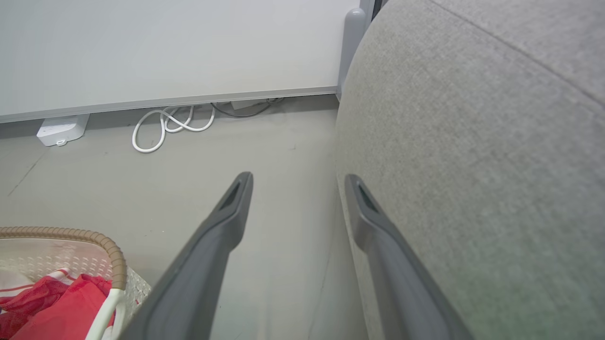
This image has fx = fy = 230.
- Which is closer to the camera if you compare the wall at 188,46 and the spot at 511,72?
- The spot at 511,72, by the look of it.
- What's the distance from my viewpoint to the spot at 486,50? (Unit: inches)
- About 4.2 inches from the camera.
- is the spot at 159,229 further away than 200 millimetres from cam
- yes
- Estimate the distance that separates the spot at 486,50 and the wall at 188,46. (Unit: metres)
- Estimated: 0.498 metres.
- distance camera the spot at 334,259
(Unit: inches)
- Approximately 14.4 inches.
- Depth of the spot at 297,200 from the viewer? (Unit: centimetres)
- Approximately 44.1 centimetres.
